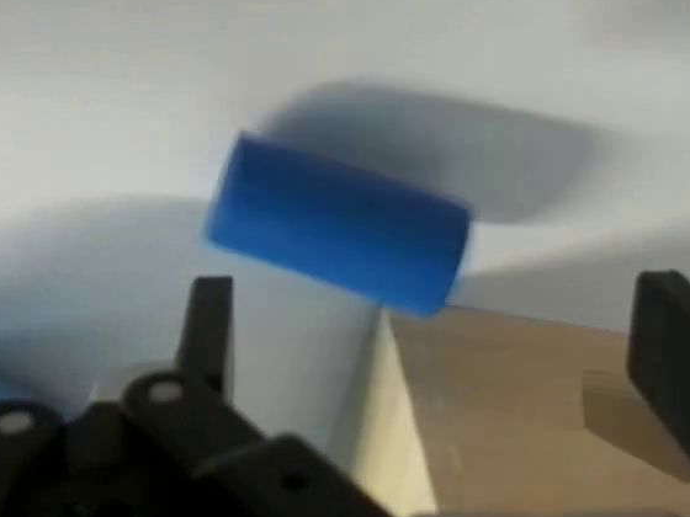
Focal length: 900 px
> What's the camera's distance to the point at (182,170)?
around 24.0 cm
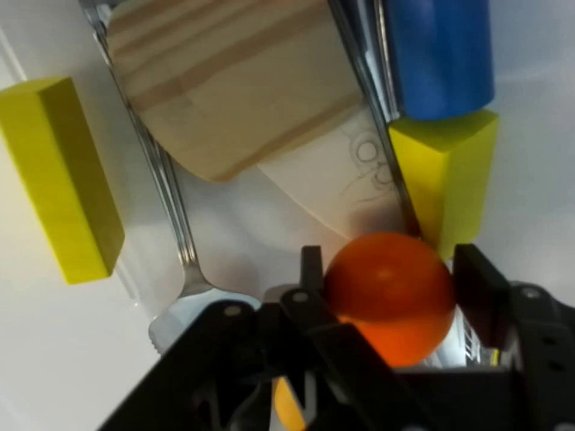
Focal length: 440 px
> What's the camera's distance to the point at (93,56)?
around 15.3 cm
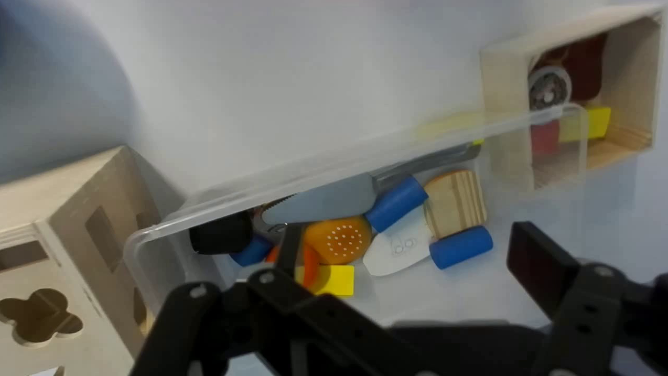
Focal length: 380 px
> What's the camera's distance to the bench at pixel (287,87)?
around 33.9 cm
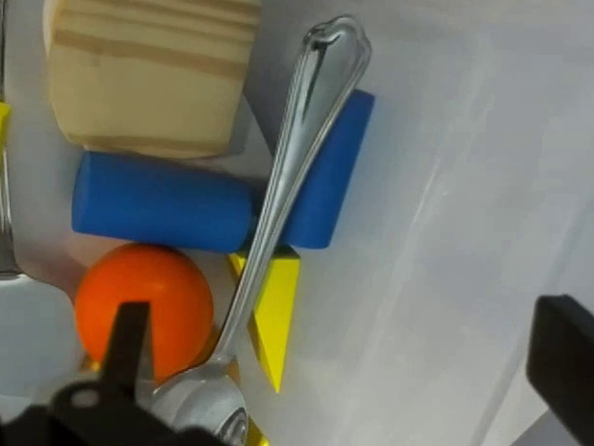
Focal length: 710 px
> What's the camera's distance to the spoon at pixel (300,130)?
around 26.2 cm
